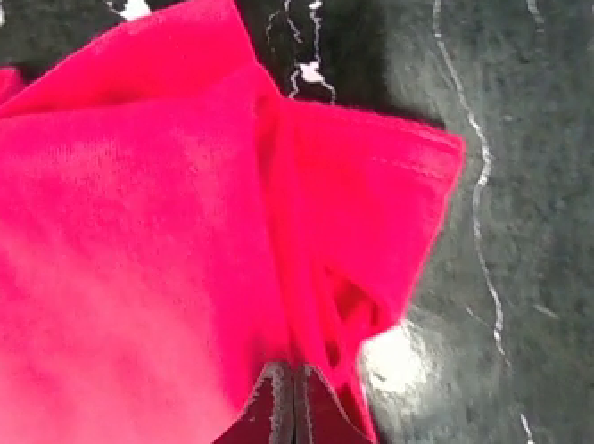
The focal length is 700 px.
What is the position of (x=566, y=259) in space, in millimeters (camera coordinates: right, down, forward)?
(74, 10, 192)

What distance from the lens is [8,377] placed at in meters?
0.155

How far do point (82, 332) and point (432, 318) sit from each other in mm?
97

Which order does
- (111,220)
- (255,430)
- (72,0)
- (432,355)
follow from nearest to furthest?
1. (255,430)
2. (111,220)
3. (72,0)
4. (432,355)

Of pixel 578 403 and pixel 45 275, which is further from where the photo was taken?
pixel 578 403

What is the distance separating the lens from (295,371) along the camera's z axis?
14.0 cm

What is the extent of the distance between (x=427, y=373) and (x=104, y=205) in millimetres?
107

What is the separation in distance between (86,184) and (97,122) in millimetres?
13

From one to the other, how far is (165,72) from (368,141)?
0.047 m

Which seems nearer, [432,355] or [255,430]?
[255,430]

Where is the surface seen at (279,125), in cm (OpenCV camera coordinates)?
(-0.4, -2.0, 14.8)

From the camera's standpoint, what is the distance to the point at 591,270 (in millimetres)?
192

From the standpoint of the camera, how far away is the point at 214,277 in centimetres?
14.2

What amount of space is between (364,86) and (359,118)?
23 mm

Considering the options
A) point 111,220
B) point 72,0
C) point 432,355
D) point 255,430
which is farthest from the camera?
point 432,355

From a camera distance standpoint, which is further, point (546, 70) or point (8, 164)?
point (546, 70)

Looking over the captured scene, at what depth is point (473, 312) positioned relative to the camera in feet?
0.642

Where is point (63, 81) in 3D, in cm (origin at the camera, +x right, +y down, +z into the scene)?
(-5.1, -3.0, 15.5)

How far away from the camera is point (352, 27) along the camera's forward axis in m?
0.178

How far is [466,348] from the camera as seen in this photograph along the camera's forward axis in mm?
198

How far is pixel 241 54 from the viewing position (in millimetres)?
154

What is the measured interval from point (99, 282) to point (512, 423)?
0.130m

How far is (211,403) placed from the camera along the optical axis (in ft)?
0.488
